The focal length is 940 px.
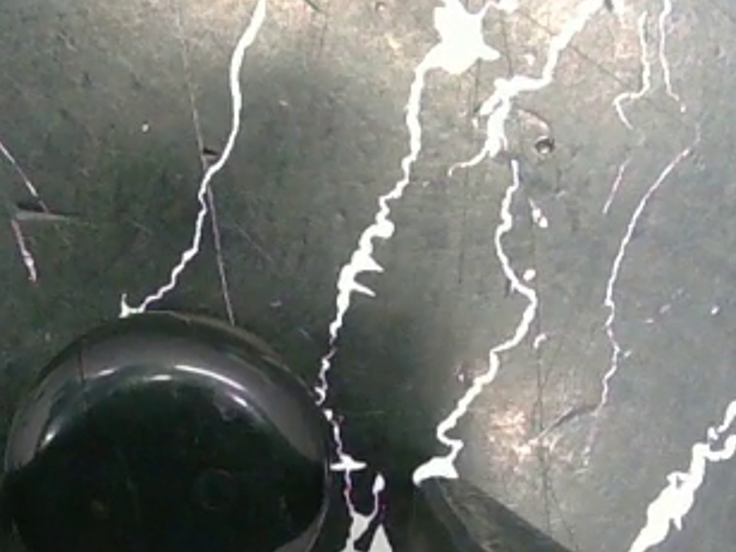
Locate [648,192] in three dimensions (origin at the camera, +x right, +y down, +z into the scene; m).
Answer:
(0.043, -0.012, 0.152)

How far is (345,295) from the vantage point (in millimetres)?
150

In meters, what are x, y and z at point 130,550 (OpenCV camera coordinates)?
(-0.035, 0.040, 0.132)

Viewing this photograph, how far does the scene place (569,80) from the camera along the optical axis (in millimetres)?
147

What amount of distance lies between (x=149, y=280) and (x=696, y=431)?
3.66 inches

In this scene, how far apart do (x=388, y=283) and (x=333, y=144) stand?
0.023 metres

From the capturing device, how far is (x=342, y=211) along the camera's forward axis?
0.147 m

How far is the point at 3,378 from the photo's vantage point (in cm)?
14.6

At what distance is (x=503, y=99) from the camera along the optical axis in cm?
14.7

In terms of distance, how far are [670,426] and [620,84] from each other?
56 mm

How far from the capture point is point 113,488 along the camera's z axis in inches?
5.10

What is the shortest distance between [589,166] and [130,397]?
77 millimetres

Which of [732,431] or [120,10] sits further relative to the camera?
[732,431]

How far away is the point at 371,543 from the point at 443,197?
0.194 ft

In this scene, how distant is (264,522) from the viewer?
0.133 meters

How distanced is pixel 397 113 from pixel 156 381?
0.177 ft

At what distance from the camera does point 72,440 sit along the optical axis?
12.8 cm

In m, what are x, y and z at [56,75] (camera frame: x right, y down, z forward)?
(-0.046, -0.030, 0.139)

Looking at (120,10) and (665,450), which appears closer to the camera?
(120,10)

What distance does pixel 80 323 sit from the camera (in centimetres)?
14.5
